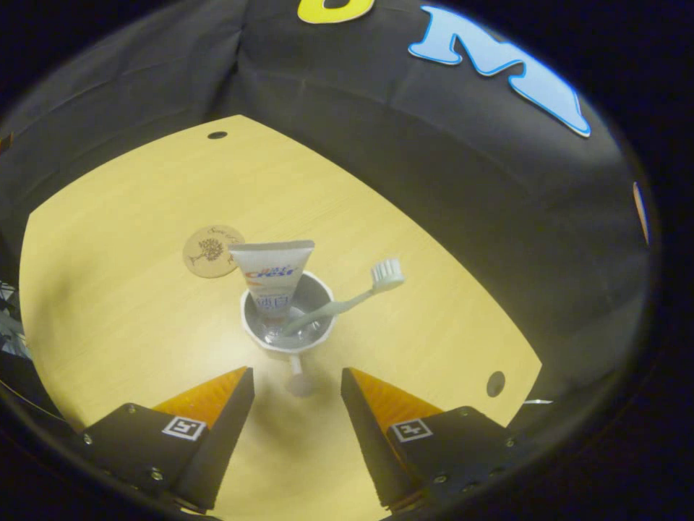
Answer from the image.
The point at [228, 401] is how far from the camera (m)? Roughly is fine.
0.08 m
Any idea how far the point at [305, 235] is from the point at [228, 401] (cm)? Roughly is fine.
30 cm
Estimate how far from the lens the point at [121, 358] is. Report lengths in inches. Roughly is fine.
6 in
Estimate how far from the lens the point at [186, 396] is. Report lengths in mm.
75 mm
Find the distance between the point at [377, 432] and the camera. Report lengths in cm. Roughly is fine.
7 cm
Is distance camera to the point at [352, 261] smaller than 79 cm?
yes
